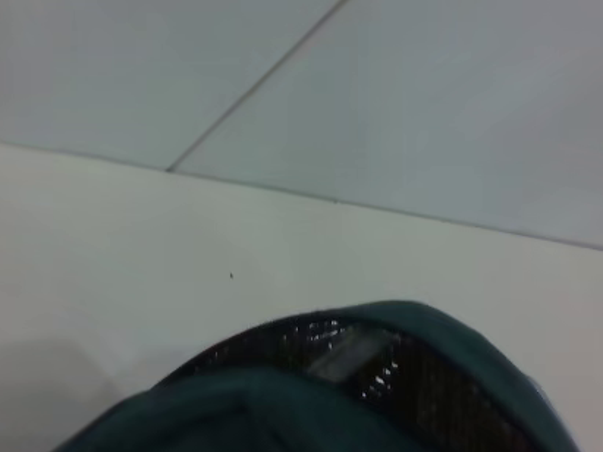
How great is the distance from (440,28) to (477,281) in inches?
11.10

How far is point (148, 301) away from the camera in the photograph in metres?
0.454

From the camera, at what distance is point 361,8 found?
17.36 inches

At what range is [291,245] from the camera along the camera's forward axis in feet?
1.856

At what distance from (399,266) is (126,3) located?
322 millimetres

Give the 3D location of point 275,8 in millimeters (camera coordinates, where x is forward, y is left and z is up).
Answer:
(419, 12, 102)

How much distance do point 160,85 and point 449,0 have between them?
15.2 centimetres

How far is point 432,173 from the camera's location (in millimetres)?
636

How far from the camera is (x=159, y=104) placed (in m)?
0.458

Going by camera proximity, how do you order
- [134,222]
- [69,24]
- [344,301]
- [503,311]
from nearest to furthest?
[69,24] < [134,222] < [344,301] < [503,311]

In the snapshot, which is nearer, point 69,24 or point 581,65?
point 69,24

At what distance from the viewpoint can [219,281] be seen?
501 millimetres

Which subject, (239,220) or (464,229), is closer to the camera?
(239,220)

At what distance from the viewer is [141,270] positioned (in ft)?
1.517

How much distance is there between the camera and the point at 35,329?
396mm

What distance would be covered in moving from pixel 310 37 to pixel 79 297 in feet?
0.564

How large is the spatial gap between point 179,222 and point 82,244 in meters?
0.074

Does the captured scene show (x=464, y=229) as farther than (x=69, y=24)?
Yes

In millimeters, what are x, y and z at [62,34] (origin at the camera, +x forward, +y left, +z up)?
(388, 105, 85)

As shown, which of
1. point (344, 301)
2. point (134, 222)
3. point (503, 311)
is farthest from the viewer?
point (503, 311)

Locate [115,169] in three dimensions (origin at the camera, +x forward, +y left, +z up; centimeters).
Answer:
(49.0, 10.3, 3.1)

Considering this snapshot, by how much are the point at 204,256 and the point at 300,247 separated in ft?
0.286

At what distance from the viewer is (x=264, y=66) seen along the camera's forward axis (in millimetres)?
457
